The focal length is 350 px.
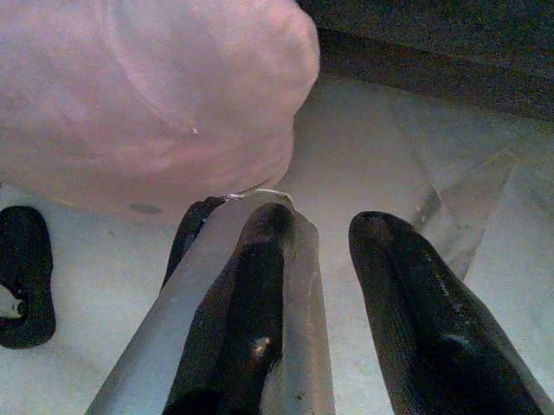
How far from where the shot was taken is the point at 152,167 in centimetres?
27.5

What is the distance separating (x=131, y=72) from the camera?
0.217 m

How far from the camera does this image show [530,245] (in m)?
0.584

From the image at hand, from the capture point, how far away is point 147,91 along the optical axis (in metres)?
0.223

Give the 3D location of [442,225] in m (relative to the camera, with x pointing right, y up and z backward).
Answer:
(0.276, -0.031, -0.580)

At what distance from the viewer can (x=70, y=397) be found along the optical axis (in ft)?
1.732

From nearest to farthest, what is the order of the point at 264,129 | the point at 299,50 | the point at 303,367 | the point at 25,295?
1. the point at 303,367
2. the point at 299,50
3. the point at 264,129
4. the point at 25,295

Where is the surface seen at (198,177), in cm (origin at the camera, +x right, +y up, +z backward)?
(-6.8, 2.5, -29.9)

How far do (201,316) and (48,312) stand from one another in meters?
0.587

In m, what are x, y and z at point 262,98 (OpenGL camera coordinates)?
(-0.010, 0.070, -0.222)

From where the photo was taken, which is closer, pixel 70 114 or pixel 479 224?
pixel 70 114

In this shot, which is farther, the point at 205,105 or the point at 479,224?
the point at 479,224

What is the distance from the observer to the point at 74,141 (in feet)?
0.822

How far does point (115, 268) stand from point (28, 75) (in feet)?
1.248

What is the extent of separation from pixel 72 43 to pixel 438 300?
246 mm

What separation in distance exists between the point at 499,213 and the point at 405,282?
62.7 centimetres

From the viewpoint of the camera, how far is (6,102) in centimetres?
22.9

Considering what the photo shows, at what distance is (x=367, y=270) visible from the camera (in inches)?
3.45

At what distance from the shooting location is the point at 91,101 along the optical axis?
228mm

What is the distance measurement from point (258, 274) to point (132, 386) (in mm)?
51

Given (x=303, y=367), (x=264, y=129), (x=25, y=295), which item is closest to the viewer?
(x=303, y=367)

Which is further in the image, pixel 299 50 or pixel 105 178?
pixel 105 178

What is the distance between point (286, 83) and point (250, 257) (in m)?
0.173
